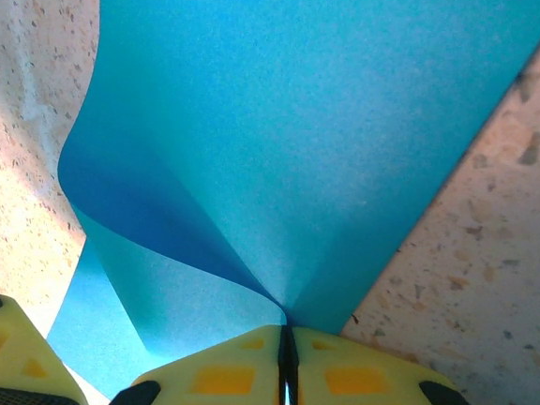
Which is the more faraway one, pixel (221, 67) or pixel (170, 340)?
pixel (170, 340)

Between pixel (96, 258) and pixel (228, 75), what's the distance, in mm? Leave out the unit.
107

Estimate the distance from the camera to pixel (306, 313). Measure in mm. Leave out the unit.
86

Depth order question: does pixel (96, 258) come after pixel (288, 328) going away from the camera? (Y/N)
Y.

